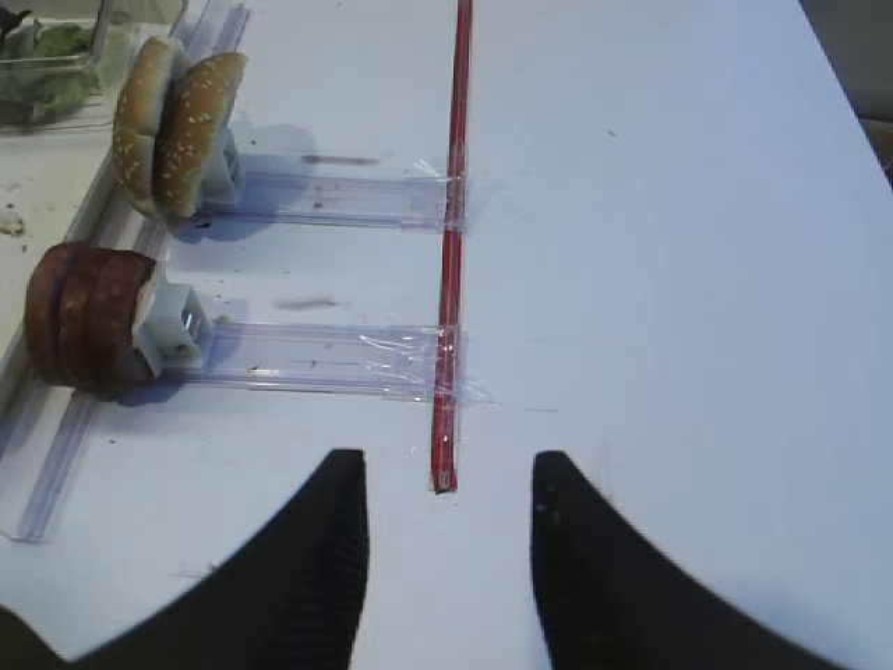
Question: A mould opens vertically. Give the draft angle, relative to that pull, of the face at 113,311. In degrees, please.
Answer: approximately 67 deg

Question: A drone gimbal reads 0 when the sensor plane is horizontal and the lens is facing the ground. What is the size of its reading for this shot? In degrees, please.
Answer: approximately 34 deg

